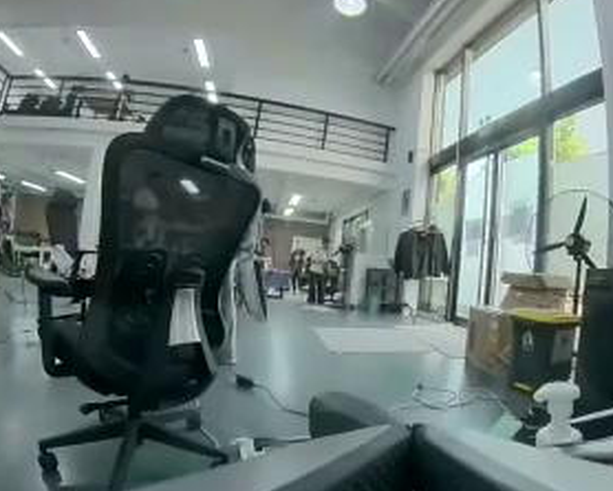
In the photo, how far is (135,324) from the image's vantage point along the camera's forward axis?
0.887 meters

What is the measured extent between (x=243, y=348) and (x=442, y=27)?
5.595 m

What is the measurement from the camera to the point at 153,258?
0.923m

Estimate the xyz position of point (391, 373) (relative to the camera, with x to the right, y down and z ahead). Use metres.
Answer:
(0.605, 0.971, 2.346)

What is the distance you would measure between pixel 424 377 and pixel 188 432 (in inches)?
64.31

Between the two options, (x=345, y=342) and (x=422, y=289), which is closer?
(x=345, y=342)

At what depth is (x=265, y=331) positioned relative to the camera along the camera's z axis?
3.705 m

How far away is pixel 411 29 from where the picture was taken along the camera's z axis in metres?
5.176

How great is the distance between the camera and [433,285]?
17.152 feet

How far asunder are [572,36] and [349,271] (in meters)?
5.525

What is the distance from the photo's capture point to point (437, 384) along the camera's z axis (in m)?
2.076

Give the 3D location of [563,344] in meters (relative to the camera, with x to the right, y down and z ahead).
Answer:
(1.615, 0.648, 1.653)

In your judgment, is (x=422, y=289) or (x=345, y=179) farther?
(x=345, y=179)

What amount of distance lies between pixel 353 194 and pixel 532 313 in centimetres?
560.3

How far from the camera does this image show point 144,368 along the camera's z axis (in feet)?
2.825

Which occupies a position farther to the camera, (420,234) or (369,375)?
(420,234)

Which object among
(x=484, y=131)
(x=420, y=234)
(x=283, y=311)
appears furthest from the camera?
(x=283, y=311)

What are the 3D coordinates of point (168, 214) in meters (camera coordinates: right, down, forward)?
(-0.372, -0.083, 0.920)

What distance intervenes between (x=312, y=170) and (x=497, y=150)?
11.201ft

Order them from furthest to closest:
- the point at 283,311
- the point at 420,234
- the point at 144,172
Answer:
1. the point at 283,311
2. the point at 420,234
3. the point at 144,172

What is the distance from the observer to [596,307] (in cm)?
126.5

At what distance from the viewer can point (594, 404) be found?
1170mm

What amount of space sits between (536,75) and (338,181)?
4057mm
